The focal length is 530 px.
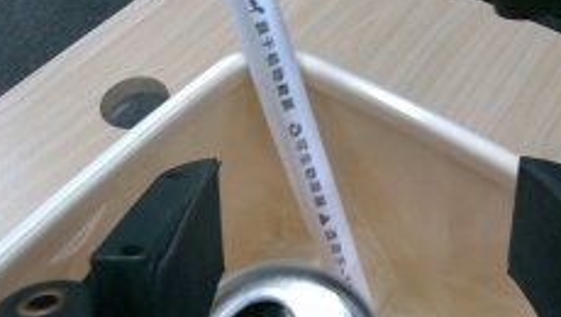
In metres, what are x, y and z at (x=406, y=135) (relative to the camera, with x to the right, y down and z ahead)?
(0.046, -0.009, 0.192)

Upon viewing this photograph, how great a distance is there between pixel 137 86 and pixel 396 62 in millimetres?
198

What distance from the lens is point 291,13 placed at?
0.447 meters

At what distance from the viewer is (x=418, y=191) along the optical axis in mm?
211

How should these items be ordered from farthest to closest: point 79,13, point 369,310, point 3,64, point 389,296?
point 79,13 → point 3,64 → point 389,296 → point 369,310

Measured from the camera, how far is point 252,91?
21.6 cm

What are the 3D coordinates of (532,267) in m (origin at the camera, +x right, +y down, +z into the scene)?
(0.046, 0.020, 0.091)

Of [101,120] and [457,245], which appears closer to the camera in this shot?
[457,245]

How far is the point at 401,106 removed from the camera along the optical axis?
18.8 cm

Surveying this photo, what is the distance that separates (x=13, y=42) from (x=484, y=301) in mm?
1490

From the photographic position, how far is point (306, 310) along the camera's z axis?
0.140 m

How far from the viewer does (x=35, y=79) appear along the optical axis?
16.42 inches

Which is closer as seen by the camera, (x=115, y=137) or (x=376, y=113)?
(x=376, y=113)

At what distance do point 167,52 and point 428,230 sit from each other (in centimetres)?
27.8

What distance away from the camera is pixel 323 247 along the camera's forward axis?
208mm

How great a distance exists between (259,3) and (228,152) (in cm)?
6.6

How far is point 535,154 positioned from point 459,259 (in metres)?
0.166

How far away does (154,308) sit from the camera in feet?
0.231

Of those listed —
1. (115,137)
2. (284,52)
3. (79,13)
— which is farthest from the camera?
(79,13)

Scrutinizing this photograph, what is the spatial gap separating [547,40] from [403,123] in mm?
294

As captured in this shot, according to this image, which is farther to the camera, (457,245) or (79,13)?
(79,13)

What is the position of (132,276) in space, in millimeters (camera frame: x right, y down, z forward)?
(-19, 15, 70)

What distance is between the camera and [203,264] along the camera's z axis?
0.295 ft
